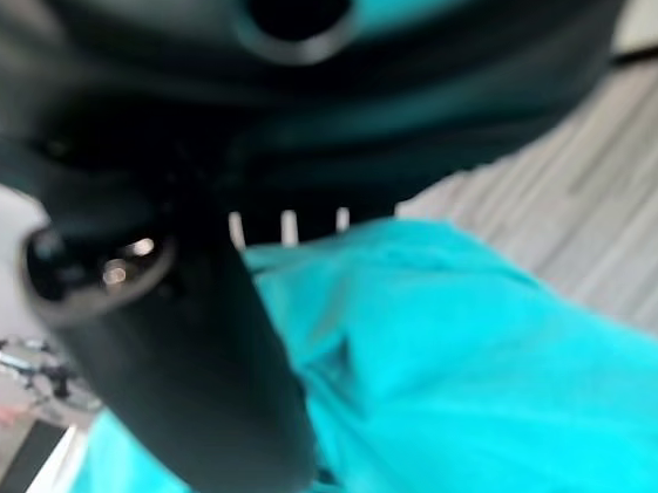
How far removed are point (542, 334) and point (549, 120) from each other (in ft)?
0.173

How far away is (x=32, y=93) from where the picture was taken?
51mm

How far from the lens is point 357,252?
99 millimetres

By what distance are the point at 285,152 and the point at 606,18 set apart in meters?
0.049

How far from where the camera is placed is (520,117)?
6.4 cm

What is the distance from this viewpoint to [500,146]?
7.1 cm

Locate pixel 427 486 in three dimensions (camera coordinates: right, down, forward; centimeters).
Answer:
(2.3, 5.6, 8.0)

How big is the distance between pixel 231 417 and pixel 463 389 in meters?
0.055

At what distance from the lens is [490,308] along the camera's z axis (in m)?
0.093

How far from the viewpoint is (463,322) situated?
0.091 meters

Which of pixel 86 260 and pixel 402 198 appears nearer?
pixel 86 260

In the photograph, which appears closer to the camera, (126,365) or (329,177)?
(126,365)

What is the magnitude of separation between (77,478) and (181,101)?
0.382 feet

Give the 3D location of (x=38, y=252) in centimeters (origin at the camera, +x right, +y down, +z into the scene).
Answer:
(-5.0, 0.1, 5.9)

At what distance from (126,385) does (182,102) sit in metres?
0.045

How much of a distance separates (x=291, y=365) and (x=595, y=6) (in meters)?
0.076

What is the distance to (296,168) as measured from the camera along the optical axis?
0.070 m

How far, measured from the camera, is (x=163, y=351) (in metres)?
0.053

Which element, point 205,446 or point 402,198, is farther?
point 402,198

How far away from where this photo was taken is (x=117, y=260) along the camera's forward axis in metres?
0.057

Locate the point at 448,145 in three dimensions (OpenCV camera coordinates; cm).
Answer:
(2.2, -1.9, 6.9)
